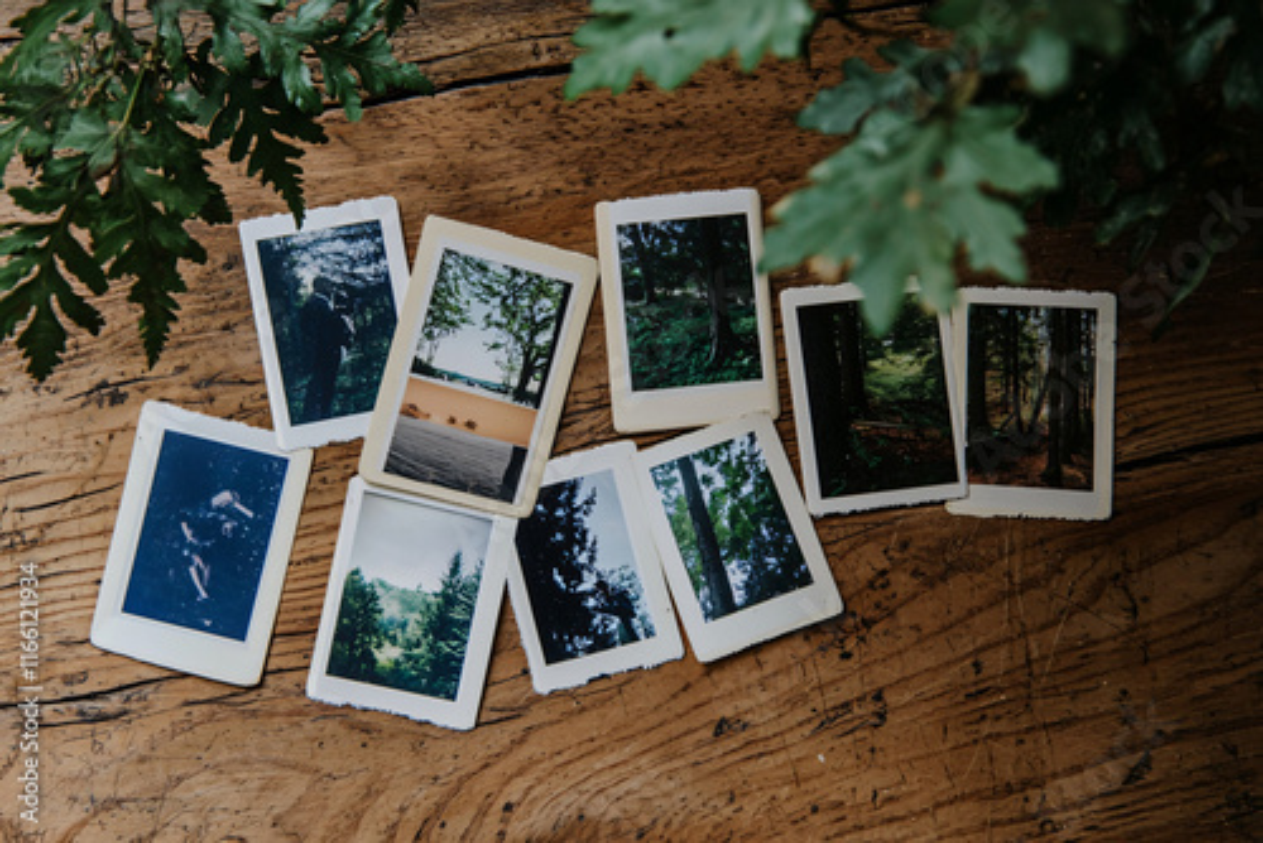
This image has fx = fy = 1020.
estimated width of the polaroid photo at pixel x=478, y=369: 56 mm
object length the polaroid photo at pixel x=478, y=369: 86 mm
the polaroid photo at pixel x=478, y=369 distance to camera: 326 mm
